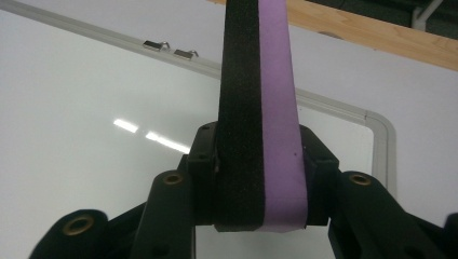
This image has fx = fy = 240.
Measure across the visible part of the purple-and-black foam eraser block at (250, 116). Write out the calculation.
Real size ≈ 3.0 cm
Opposite edges: (218, 116), (297, 116)
Size in the image = 297 − 218 = 79 px
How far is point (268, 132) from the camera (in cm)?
8.6
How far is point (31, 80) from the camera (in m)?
0.207
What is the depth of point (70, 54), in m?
0.224
